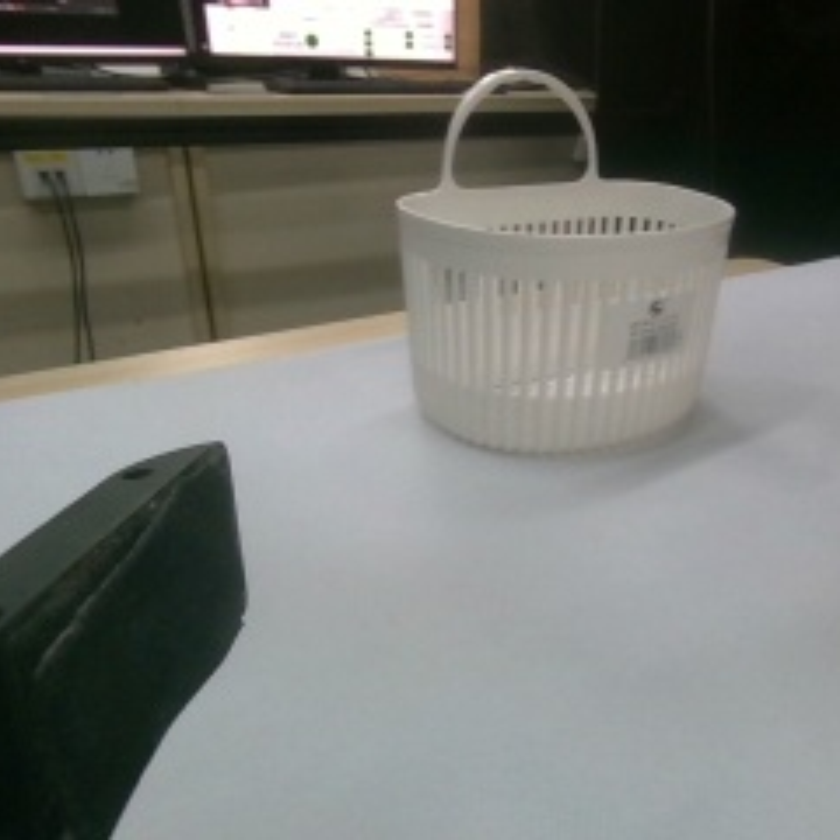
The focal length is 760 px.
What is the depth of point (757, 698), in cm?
21.8
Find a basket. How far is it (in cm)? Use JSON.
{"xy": [561, 271], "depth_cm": 29.6}
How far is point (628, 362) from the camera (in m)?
0.323
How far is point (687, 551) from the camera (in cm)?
28.0
